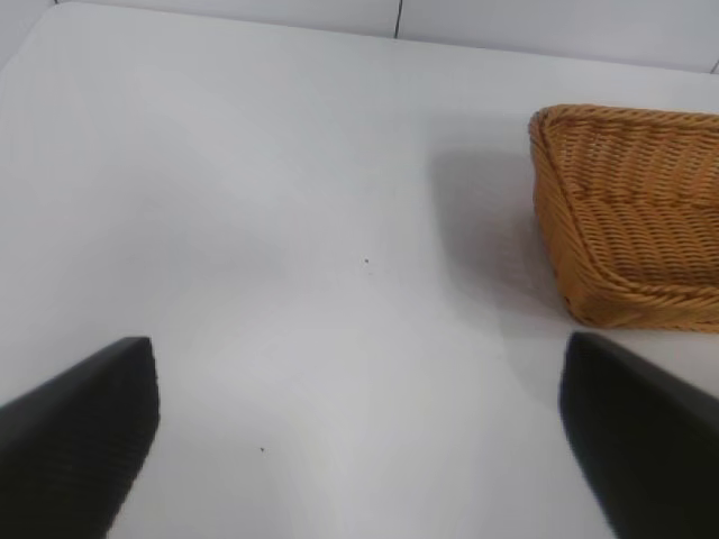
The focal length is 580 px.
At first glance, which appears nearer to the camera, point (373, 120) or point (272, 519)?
point (272, 519)

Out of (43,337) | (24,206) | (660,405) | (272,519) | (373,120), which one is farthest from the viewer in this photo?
(373,120)

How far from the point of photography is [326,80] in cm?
61.1

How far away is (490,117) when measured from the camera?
59.9 cm

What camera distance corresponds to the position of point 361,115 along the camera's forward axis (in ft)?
1.903

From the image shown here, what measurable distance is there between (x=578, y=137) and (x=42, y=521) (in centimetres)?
47.8

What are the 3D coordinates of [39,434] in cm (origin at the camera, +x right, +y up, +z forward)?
(-4.6, -2.5, 8.2)

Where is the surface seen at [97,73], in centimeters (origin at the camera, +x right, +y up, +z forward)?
(-26.6, 17.9, 57.7)

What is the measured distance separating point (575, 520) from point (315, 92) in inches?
17.47

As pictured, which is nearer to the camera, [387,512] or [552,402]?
[387,512]

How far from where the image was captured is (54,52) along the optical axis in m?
0.591

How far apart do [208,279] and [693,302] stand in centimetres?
33.0

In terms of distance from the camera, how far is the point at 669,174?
0.509 meters

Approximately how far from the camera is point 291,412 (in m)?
0.378

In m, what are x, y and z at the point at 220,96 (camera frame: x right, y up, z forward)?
(-0.144, 0.157, 0.575)

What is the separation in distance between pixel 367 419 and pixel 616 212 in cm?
29.2

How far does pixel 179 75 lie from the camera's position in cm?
58.9

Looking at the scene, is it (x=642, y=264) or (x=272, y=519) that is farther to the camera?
(x=642, y=264)

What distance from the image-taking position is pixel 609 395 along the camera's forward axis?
0.105m

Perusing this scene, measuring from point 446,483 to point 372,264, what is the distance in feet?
0.575

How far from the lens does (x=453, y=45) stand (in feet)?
2.224

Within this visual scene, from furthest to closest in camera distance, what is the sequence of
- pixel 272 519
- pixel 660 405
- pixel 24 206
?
1. pixel 24 206
2. pixel 272 519
3. pixel 660 405

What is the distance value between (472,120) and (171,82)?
0.305 m
